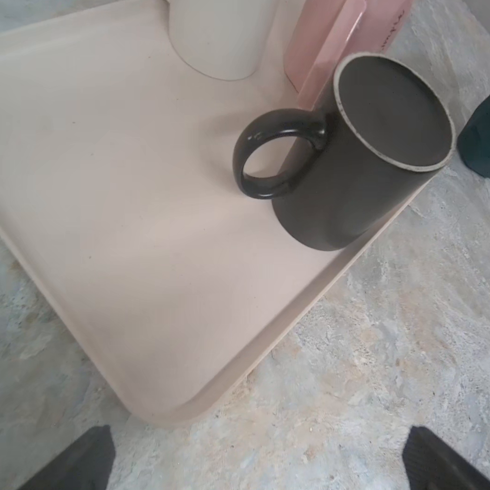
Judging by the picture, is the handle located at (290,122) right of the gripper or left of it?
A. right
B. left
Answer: A
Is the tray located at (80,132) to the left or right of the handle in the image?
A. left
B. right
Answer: A
